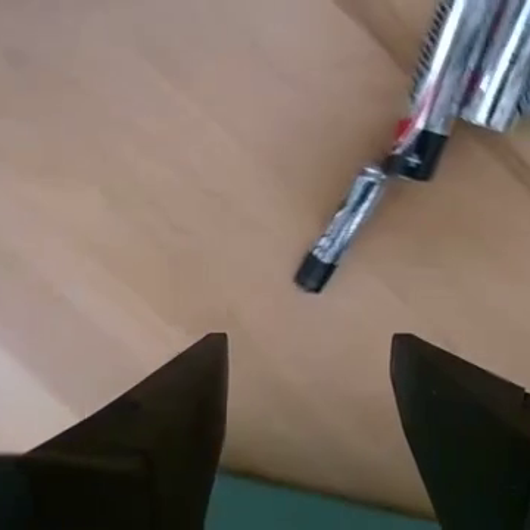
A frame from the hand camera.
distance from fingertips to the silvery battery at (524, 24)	9.0 centimetres
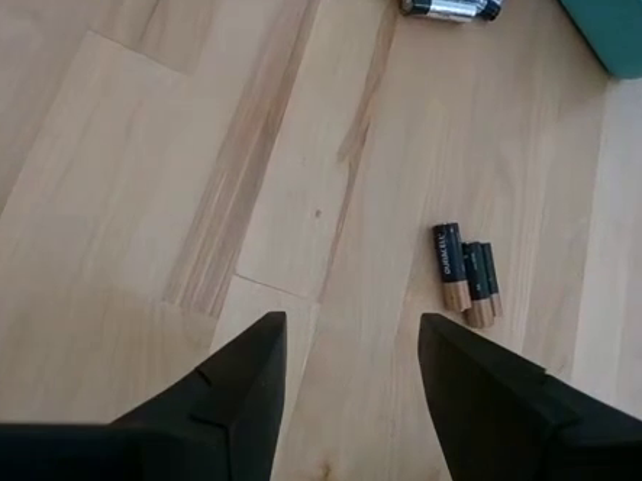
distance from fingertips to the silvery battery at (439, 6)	24.4 centimetres
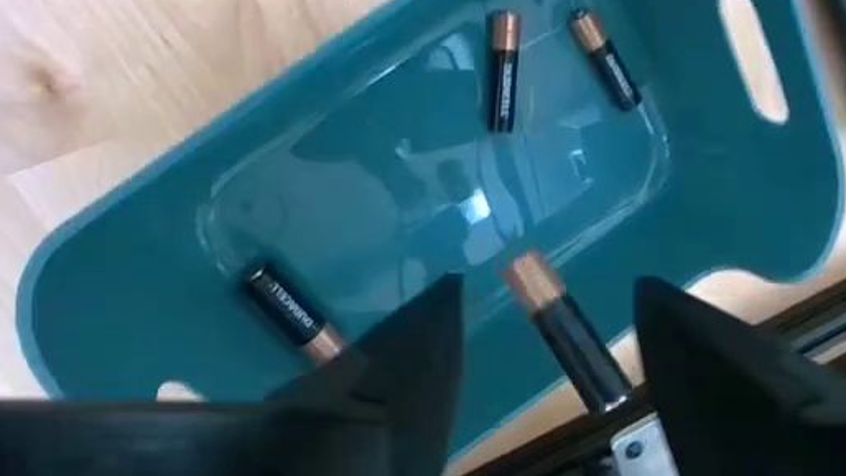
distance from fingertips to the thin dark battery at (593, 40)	12.8 centimetres
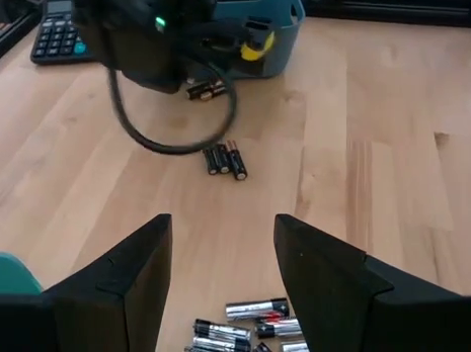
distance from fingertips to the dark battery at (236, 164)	24.2 centimetres
